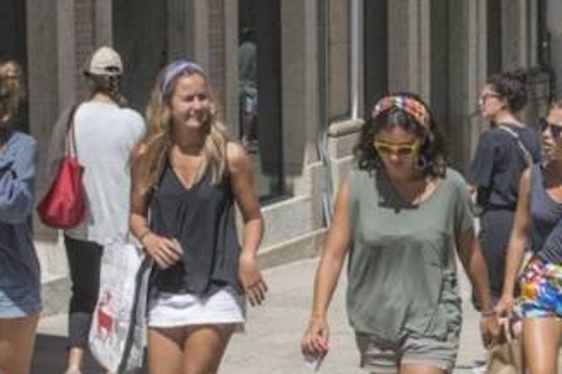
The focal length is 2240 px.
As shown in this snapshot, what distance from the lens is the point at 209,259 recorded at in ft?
26.8

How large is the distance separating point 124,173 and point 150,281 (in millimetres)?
2856

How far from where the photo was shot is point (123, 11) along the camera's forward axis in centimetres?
1598

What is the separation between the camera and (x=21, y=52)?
14.2 m

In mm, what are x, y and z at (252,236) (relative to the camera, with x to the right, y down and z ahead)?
(-105, 185, 8312)

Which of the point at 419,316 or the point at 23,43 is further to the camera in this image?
the point at 23,43

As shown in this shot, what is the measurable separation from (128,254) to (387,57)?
11957mm

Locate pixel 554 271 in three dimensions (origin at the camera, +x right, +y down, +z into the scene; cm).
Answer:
(109, 34, 892)

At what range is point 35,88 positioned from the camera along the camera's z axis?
14125 mm

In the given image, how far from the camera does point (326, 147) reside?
18247 millimetres

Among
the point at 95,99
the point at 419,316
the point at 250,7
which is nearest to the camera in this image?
the point at 419,316

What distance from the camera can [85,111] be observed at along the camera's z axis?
10939 millimetres

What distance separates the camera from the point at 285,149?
59.1ft

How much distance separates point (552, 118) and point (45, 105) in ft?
19.2

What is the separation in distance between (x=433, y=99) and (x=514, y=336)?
13.2 metres

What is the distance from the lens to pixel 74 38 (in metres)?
14.3

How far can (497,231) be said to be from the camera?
36.7 ft

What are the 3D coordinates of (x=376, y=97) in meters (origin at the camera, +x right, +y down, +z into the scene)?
(0.89, -0.84, 20.86)

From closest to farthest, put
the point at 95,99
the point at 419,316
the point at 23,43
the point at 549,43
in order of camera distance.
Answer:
the point at 419,316 < the point at 95,99 < the point at 23,43 < the point at 549,43

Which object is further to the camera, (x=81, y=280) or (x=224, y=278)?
(x=81, y=280)

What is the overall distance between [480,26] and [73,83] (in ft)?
31.2

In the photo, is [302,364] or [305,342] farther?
[302,364]

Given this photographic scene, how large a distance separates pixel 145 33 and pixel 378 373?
833 cm
